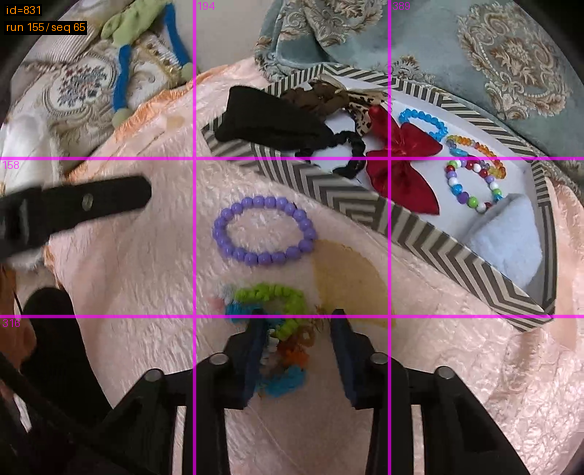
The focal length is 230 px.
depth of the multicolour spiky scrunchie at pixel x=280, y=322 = 11.9 cm
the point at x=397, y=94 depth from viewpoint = 21.8 cm
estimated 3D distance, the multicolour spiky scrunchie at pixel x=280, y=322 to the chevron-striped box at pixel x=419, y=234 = 9.2 cm
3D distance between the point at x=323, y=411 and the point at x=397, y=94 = 34.6 cm
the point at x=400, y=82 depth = 20.0 cm
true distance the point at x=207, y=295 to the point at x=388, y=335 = 11.3 cm
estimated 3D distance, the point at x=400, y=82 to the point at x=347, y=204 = 23.0 cm
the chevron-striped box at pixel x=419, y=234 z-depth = 11.4 cm
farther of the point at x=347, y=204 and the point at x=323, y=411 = the point at x=347, y=204
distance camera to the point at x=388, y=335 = 11.4 cm
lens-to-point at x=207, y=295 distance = 13.7 cm
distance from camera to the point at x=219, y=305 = 13.3 cm
